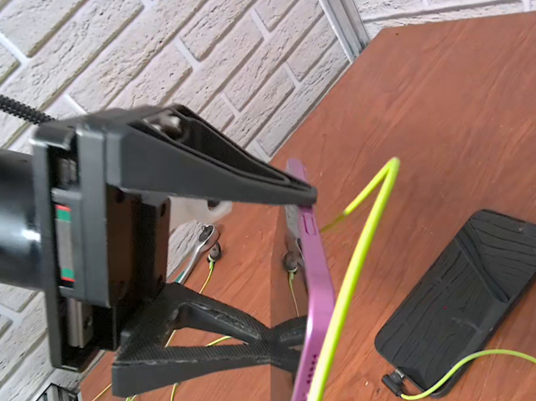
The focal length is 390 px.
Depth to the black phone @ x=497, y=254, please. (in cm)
30.0 centimeters
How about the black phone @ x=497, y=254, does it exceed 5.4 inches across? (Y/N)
N
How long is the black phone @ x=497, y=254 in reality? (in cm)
14.4 centimeters
